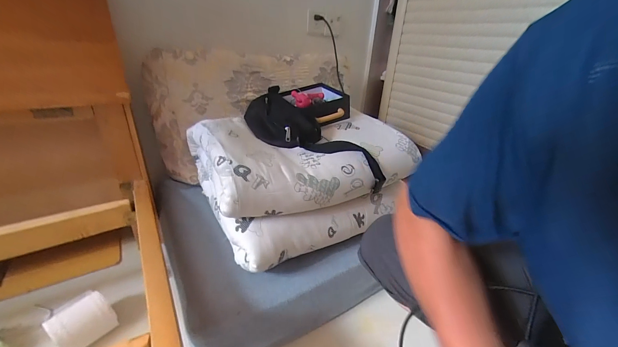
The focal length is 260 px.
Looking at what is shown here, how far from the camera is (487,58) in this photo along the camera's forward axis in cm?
34.5

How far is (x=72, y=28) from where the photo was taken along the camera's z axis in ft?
1.929

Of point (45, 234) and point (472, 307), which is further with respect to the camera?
point (45, 234)

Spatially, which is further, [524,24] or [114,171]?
[114,171]

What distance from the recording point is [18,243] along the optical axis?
596 millimetres

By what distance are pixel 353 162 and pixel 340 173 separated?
0.175ft

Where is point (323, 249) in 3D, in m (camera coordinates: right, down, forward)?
(0.039, 0.200, 0.695)

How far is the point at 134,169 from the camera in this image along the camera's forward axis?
770 mm

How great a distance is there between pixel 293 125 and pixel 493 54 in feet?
1.585

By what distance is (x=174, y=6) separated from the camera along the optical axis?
87.5cm

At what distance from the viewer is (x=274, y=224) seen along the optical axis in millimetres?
581

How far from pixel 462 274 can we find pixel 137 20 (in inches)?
51.18

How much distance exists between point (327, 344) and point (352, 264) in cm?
20.0

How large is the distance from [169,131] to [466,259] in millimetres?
840

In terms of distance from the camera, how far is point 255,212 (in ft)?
1.813

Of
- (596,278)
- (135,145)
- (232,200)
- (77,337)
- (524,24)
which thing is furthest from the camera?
(135,145)

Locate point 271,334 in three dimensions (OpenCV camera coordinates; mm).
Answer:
(-84, 364, 598)

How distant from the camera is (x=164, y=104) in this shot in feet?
2.588

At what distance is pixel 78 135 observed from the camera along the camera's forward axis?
0.667 m

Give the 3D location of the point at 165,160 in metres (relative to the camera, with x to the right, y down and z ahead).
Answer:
(-0.470, -0.043, 0.864)

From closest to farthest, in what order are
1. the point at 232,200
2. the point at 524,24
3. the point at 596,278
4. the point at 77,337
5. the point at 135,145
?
the point at 596,278
the point at 524,24
the point at 232,200
the point at 77,337
the point at 135,145

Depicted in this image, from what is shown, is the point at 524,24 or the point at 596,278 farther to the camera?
the point at 524,24

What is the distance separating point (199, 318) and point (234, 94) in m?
0.641
